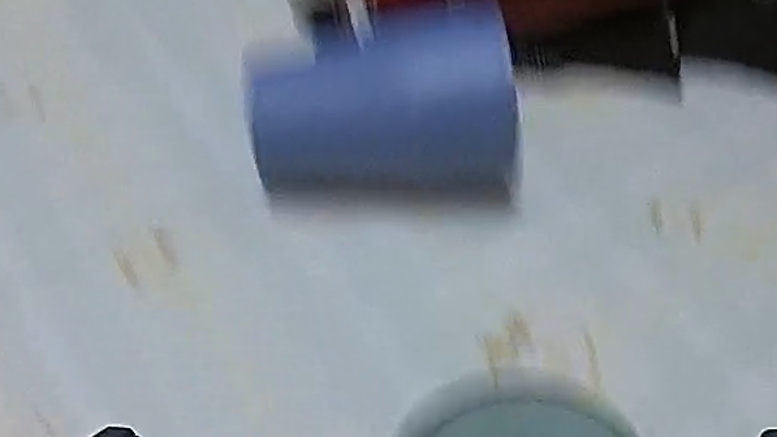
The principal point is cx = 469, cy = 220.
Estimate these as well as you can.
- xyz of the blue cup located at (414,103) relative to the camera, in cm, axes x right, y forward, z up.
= (-1.5, 36.6, 4.0)
